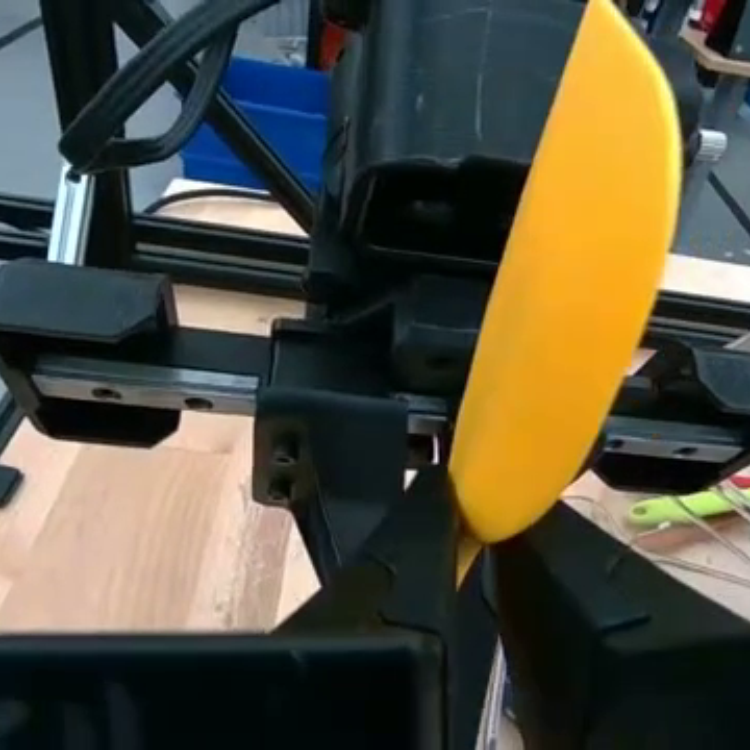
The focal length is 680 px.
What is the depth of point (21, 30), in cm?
340.8
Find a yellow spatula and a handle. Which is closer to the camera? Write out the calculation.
Yellow spatula: pixel (594, 221), depth: about 6.9 cm
Handle: pixel (655, 511), depth: about 45.4 cm
Compare the depths: 6.9 < 45.4
Closer: yellow spatula
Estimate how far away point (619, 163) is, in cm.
6.7
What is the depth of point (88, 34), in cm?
44.4
